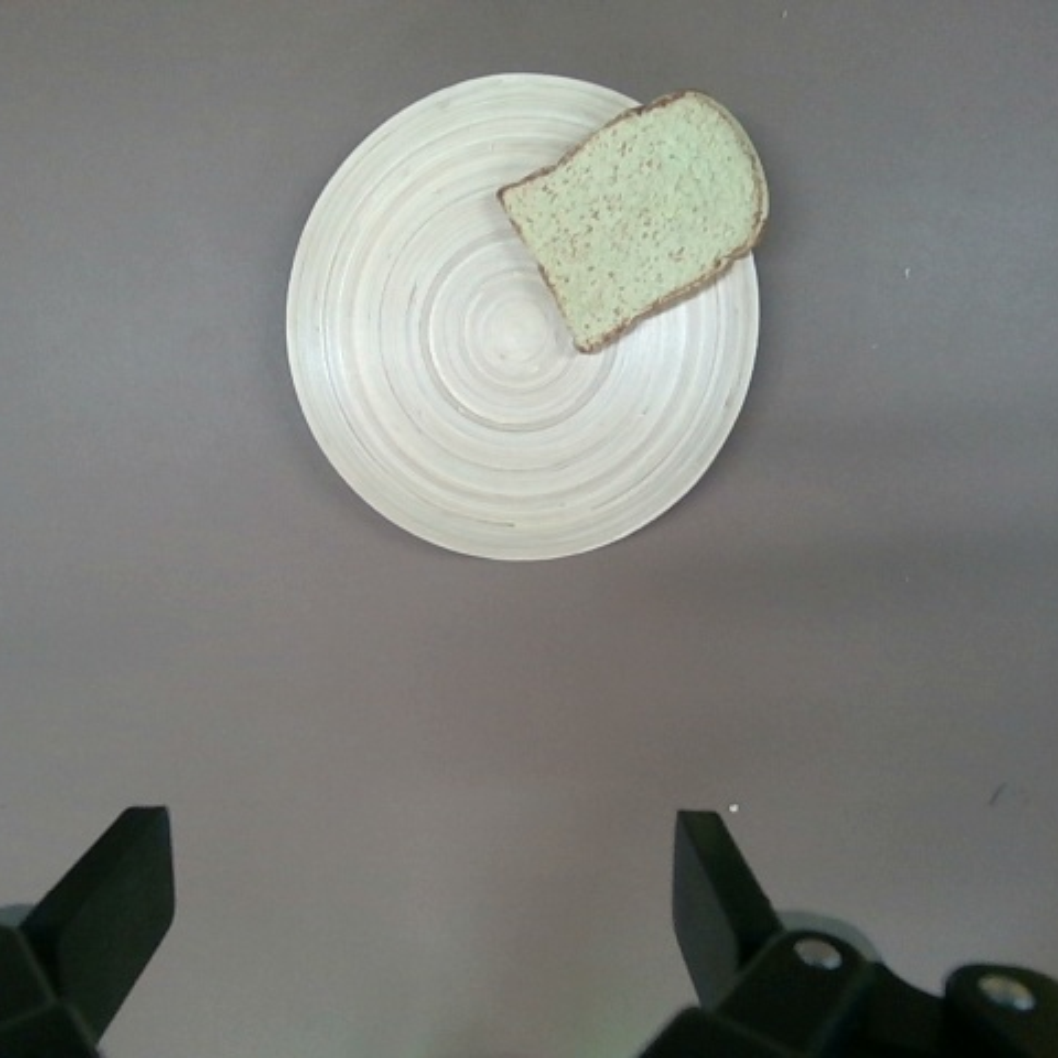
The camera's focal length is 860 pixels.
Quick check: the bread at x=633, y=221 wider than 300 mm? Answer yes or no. no
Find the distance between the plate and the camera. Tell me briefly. About 583 mm.
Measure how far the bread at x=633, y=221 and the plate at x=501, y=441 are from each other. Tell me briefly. They're about 163 mm apart.
